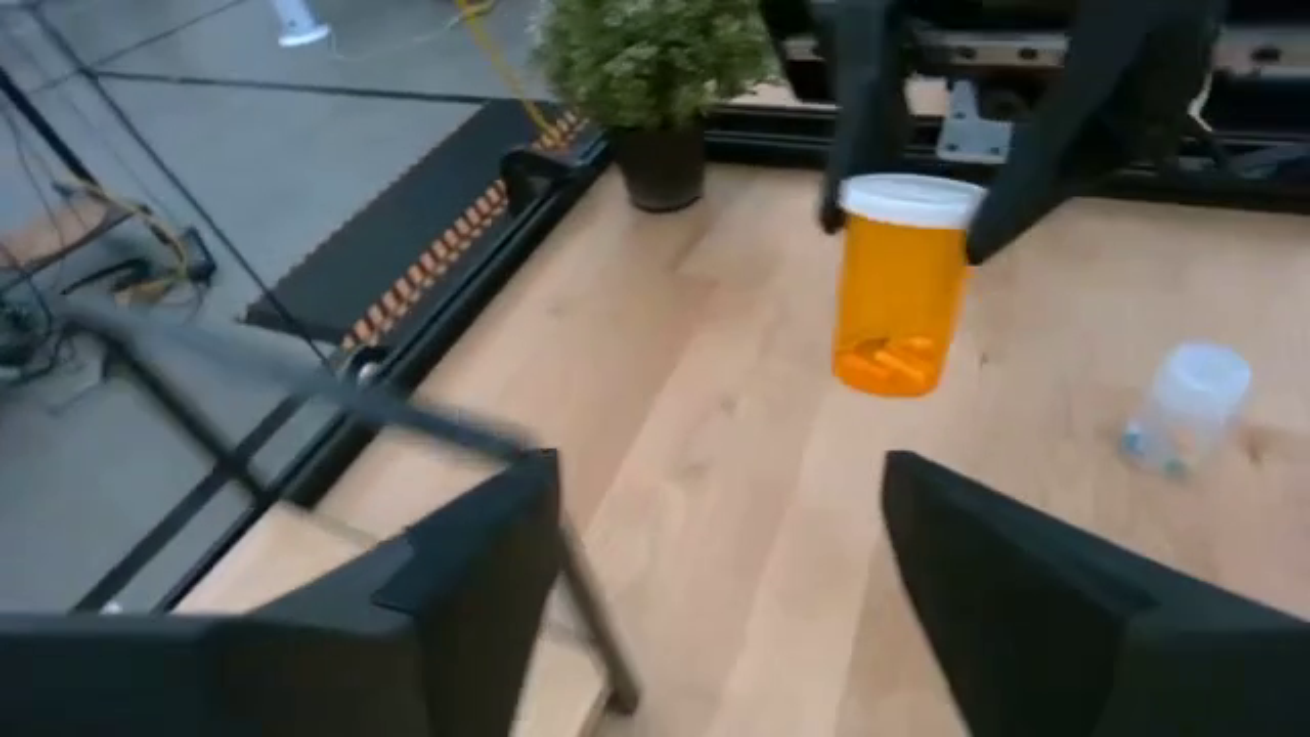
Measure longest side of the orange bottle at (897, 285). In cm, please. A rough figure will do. 7 cm
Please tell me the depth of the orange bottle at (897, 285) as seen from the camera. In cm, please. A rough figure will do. 21 cm
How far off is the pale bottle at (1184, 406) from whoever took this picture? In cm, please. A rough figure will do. 29 cm
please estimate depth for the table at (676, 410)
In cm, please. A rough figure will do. 40 cm
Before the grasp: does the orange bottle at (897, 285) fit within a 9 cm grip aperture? yes
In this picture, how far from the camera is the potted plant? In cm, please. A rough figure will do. 42 cm
